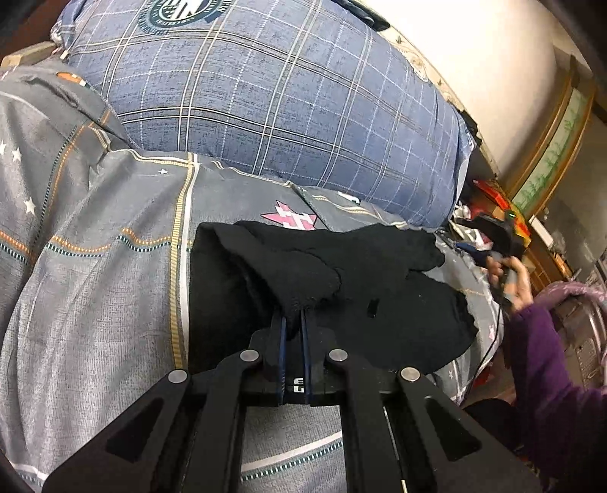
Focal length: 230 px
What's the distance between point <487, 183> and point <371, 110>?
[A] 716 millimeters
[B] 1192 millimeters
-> [A] 716 millimeters
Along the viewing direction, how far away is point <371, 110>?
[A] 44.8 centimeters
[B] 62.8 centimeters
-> [A] 44.8 centimeters
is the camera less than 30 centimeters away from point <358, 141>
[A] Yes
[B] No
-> [B] No
